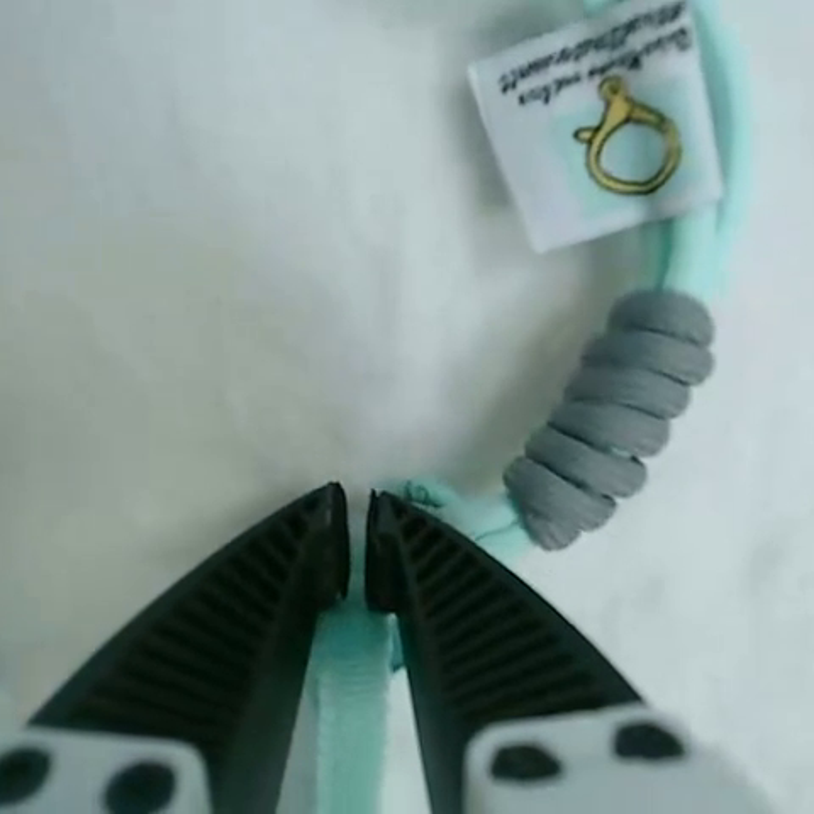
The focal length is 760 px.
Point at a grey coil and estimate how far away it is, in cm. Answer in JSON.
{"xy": [614, 416], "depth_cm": 11.8}
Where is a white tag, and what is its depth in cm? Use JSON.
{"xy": [597, 128], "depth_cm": 11.6}
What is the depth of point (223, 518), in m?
0.135
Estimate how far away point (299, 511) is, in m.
0.125
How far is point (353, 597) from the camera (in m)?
0.129
